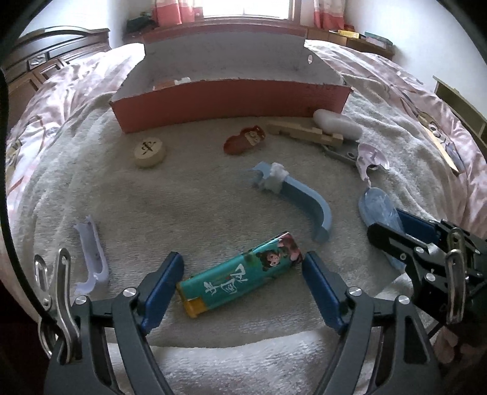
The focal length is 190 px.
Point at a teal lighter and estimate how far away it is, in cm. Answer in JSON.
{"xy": [240, 282], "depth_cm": 10.0}
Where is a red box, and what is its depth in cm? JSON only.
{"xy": [231, 103], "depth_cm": 17.3}
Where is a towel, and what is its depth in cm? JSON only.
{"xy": [189, 194], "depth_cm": 14.2}
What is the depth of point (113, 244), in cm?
11.8
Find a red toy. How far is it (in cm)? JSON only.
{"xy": [245, 139], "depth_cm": 15.7}
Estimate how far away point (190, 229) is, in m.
0.128
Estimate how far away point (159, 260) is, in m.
0.116
